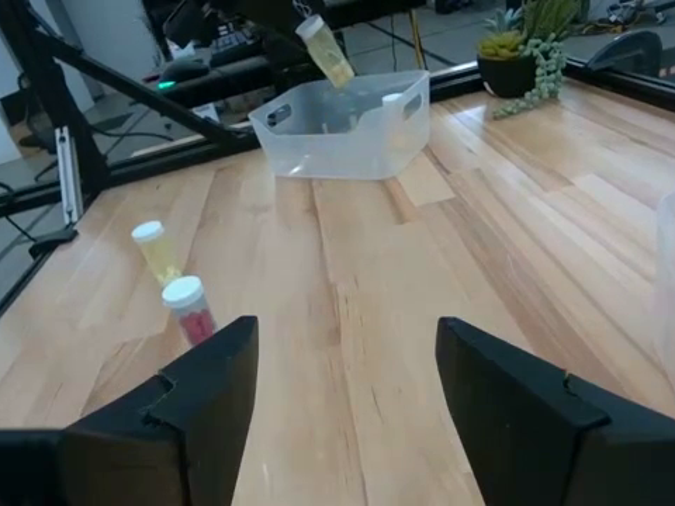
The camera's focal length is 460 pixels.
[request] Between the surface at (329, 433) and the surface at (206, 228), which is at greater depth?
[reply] surface at (206, 228)
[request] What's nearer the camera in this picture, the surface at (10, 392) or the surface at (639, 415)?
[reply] surface at (639, 415)
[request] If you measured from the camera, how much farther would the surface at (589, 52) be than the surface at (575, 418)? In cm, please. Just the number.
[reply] 54.9
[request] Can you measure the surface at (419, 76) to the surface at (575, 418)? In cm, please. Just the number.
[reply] 54.0
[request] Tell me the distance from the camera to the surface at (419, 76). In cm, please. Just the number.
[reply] 54.6
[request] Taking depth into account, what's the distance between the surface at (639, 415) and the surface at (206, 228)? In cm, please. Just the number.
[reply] 47.9
